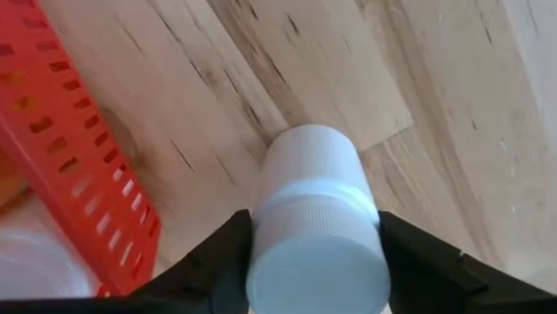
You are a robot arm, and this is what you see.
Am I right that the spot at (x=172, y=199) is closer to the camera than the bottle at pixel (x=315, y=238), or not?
No.
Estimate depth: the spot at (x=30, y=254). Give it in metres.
Somewhere near 0.096 metres.
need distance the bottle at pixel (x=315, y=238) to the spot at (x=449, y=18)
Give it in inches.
roughly 3.8 inches
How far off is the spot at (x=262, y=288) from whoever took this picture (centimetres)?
It's 8.2 centimetres away.
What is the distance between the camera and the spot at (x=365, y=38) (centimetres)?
It's roughly 12.5 centimetres from the lens.
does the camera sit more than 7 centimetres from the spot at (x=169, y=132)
Yes.
